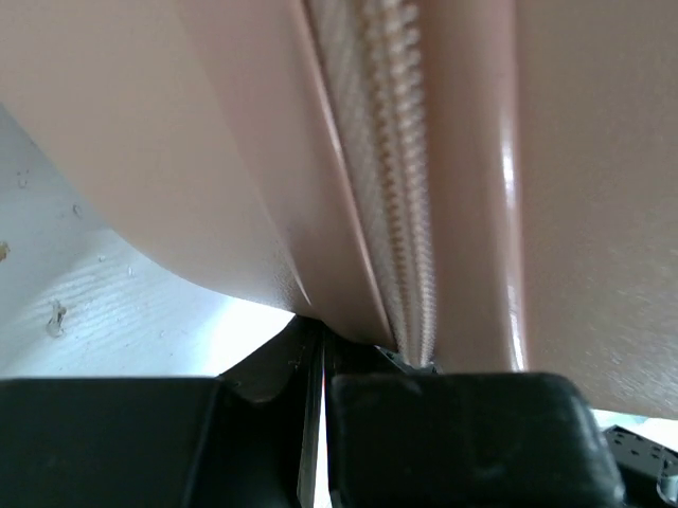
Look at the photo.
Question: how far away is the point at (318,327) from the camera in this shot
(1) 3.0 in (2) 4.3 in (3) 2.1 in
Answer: 2

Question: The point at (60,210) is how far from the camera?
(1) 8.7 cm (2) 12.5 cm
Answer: 2

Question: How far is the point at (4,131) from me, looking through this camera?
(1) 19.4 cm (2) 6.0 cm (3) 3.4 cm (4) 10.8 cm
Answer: 4

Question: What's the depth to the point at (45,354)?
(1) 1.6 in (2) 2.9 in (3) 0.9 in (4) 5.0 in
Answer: 4

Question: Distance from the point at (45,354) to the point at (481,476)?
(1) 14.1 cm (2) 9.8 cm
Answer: 1

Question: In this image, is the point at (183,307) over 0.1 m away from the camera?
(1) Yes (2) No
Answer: 1

